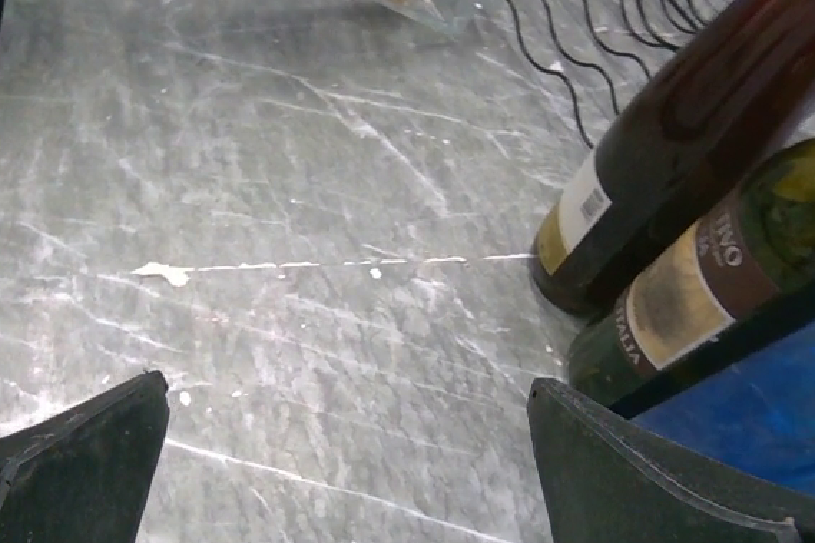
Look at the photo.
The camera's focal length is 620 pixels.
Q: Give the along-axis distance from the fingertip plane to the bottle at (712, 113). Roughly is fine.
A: Approximately 16 centimetres
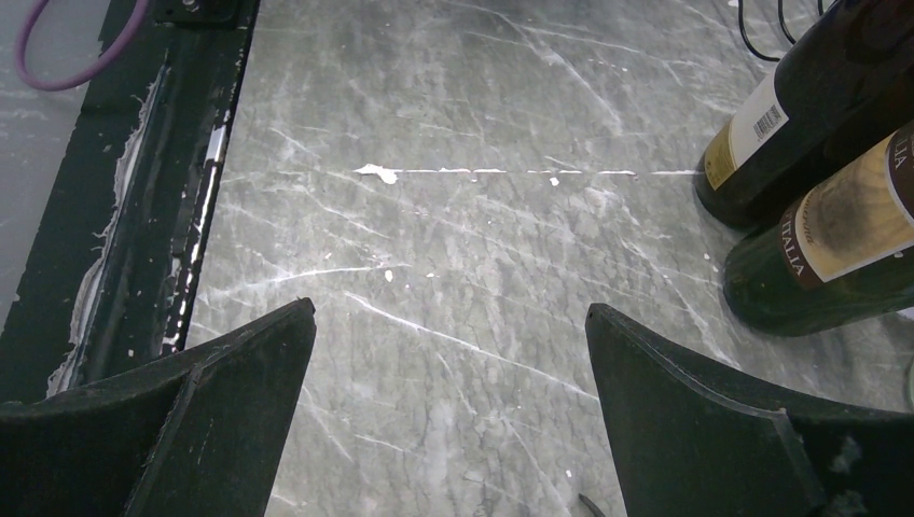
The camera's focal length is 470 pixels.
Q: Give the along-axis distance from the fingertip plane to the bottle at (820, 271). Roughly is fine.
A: Approximately 7 centimetres
